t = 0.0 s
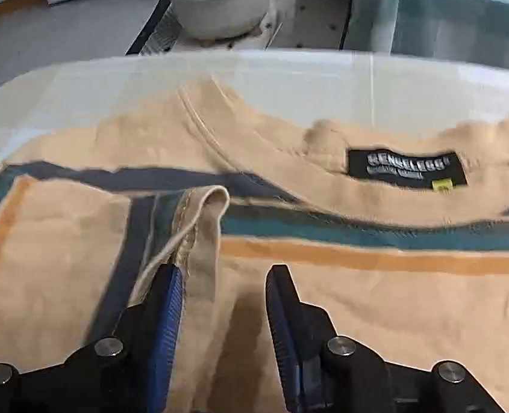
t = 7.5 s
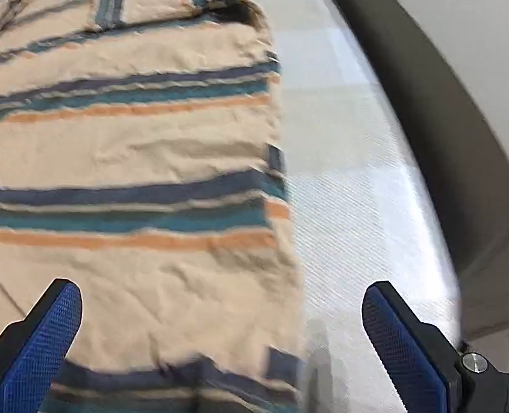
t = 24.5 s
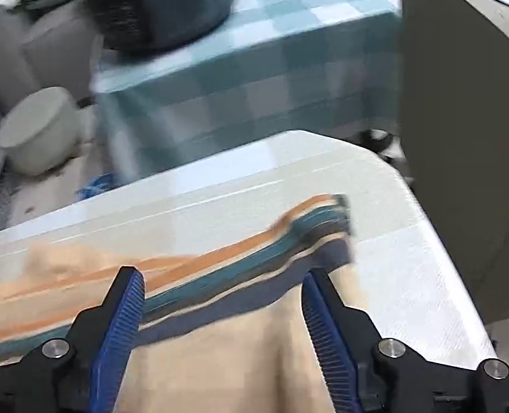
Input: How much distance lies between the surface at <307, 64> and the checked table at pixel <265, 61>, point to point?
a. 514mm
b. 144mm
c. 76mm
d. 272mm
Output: c.
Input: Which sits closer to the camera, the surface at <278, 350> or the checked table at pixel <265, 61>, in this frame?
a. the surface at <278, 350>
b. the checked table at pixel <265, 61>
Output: a.
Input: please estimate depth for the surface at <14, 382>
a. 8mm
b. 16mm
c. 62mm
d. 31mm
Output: c.
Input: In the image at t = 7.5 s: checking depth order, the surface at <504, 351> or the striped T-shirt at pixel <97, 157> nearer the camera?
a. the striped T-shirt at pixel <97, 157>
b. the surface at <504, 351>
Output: a.
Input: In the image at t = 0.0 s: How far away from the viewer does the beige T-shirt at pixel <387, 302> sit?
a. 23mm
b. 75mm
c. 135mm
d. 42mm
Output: c.
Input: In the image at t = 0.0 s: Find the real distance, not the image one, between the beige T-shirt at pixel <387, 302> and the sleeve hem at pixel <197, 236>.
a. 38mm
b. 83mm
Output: b.
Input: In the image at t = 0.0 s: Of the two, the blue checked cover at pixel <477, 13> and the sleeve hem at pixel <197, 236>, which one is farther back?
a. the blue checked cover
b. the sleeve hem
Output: a.
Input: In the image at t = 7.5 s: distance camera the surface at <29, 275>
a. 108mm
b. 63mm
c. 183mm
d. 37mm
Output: c.
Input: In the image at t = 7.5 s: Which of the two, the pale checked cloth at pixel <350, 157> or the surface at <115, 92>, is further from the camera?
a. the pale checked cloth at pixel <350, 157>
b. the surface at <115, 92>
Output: b.
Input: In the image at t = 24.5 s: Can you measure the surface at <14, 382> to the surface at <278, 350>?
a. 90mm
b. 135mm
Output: b.
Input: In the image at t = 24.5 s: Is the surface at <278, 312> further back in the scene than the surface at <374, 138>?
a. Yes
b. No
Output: b.
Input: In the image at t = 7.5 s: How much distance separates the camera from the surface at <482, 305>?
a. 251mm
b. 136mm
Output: a.
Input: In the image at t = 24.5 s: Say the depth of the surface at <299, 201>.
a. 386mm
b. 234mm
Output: b.
